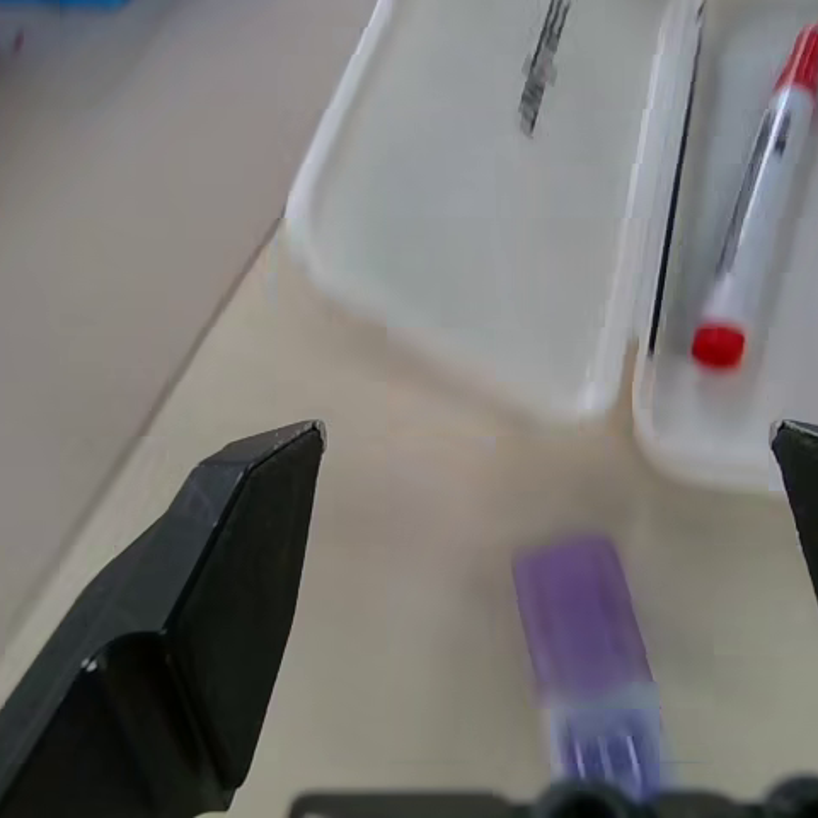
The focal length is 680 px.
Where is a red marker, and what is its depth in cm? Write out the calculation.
Location: (728, 316)
Endpoints: (740, 189), (786, 203)
Span in the image = √((786 - 740)² + (203 - 189)²) = 48 px
Physical span ≈ 1.4 cm
Depth = focal length · physical span / span in the image = 680 · 1.4 / 48 = 19.8 cm
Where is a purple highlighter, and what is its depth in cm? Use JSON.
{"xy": [595, 685], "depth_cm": 15.1}
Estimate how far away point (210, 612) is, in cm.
6.5
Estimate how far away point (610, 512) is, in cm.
17.5
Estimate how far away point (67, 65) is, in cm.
33.6
